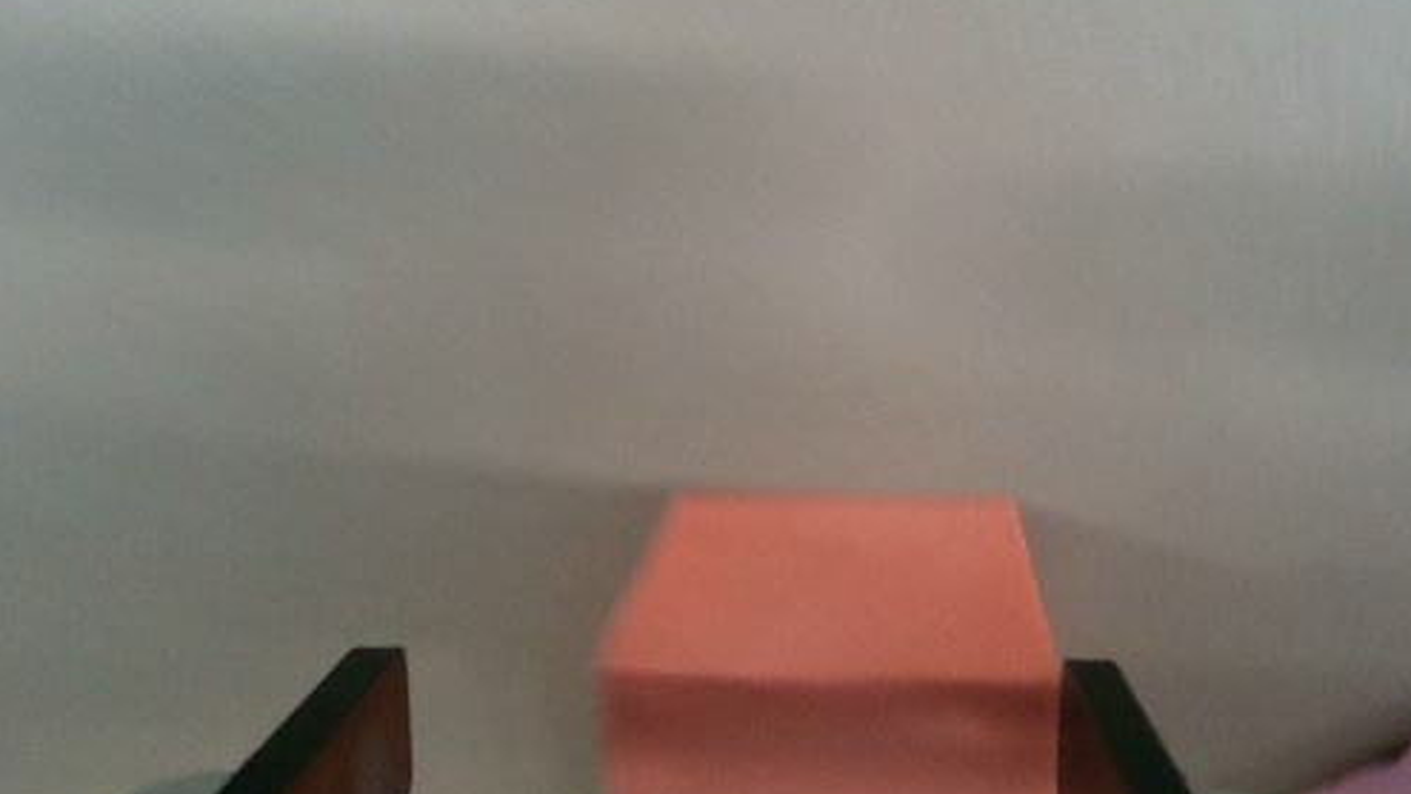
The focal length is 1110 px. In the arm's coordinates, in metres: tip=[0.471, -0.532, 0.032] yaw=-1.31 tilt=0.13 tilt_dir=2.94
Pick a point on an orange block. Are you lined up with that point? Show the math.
Orange block: pixel (826, 726)
Spot straight below the gripper: (736, 713)
Error right in the picture ≈ 0.015 m
Error up in the picture ≈ 0.009 m
Picture right, in the arm's axes = (cos(yaw), sin(yaw)) = (cos(-1.31), sin(-1.31)) = (0.258, -0.966)
Picture up, in the arm's axes = (-sin(yaw), cos(yaw)) = (0.966, 0.258)
Move = error right · picture right + error up · picture up = 0.015 · (0.258, -0.966) + 0.009 · (0.966, 0.258) = (0.013, -0.012) m
New position = tip + move = (0.471, -0.532) + (0.013, -0.012) = (0.484, -0.544) m
Distance to move = √(0.013² + (-0.012)²) = 0.018 m
Lined up (within 0.02 m)? 0.018 < 0.02, so yes
